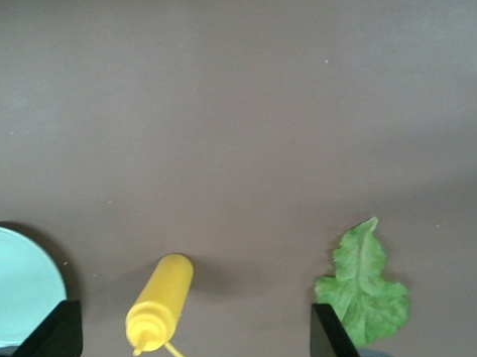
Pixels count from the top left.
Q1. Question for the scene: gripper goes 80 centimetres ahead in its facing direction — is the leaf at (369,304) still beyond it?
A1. no

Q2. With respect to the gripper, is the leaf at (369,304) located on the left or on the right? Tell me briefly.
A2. The leaf at (369,304) lies to the gripper's right.

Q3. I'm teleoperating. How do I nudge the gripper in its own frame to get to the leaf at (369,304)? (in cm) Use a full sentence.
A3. It's 19.5 centimetres to the right, 14.6 centimetres down and 31.0 centimetres forward in the gripper's frame.

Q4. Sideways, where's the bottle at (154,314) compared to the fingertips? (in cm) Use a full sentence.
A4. Relative to the jaws, the side-to-side position of the bottle at (154,314) is 5.4 centimetres to the left.

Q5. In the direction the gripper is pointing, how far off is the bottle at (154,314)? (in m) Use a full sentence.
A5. The bottle at (154,314) lies ahead of the gripper tips, along the gripper axis, by 0.191 metres.

